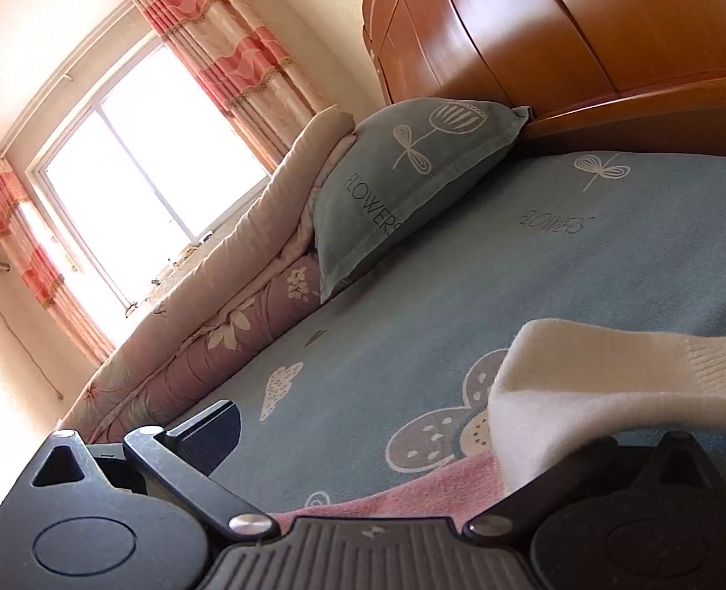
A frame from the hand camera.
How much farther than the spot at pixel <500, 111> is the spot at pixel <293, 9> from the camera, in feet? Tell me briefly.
4.7 feet behind.
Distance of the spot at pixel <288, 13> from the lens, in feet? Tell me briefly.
Around 6.6 feet.
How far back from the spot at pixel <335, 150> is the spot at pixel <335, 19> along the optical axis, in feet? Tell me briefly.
2.9 feet, approximately.
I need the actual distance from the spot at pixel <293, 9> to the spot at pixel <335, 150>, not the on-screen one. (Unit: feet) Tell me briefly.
Close to 6.4 feet.
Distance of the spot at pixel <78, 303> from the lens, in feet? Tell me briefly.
7.0 feet.
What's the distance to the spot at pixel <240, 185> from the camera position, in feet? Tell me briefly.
That's 7.7 feet.
